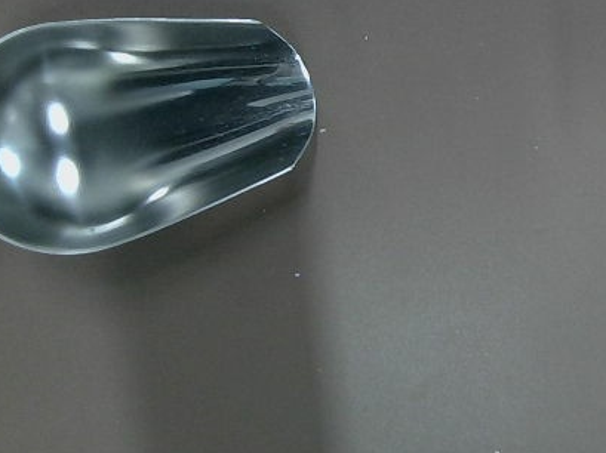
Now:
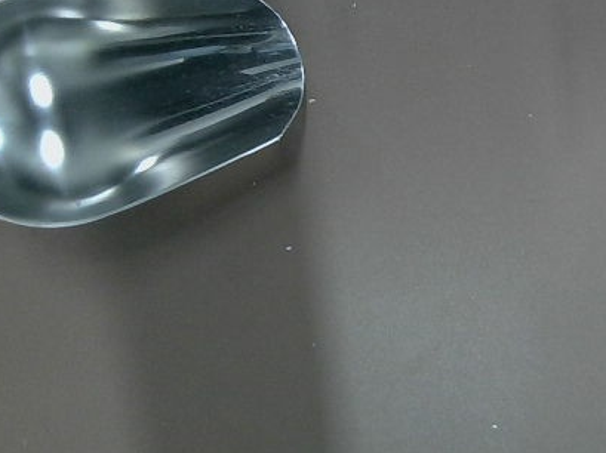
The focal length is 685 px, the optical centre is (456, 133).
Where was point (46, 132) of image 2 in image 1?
[62, 159]
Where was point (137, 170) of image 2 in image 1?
[149, 199]
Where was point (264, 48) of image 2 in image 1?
[277, 79]
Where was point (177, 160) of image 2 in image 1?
[189, 189]
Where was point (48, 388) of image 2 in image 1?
[55, 411]
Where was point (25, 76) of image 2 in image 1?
[43, 104]
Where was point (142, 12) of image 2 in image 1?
[158, 44]
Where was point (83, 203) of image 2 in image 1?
[97, 230]
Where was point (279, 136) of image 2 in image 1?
[291, 166]
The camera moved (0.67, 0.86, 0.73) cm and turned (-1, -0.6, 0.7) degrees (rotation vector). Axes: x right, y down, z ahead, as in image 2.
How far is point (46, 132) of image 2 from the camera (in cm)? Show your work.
Same point in image 1: (62, 159)
Lens distortion: small
Without the rotation = (62, 159) rotated by (1, 0.6, -0.7) degrees = (72, 152)
Shift in x = 72 - 46 = 26 px
Pixels from centre = 72 - 456 = -384 px
Depth = (focal length * move right - pixels from centre * move ahead) / shift = (685 * 0.67 - (-384) * 0.73) / 26 = (458.95 - (-280.32)) / 26 = 739.27 / 26 = 28.4 cm
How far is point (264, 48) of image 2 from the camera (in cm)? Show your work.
Same point in image 1: (277, 79)
Lens distortion: small
Without the rotation = (277, 79) rotated by (1, 0.6, -0.7) degrees = (284, 69)
Shift in y = 69 - 48 = 21 px
Pixels from centre = 69 - 133 = -64 px
Depth = (focal length * move down - pixels from centre * move ahead) / shift = (685 * 0.86 - (-64) * 0.73) / 21 = (589.1 - (-46.72)) / 21 = 635.82 / 21 = 30.3 cm
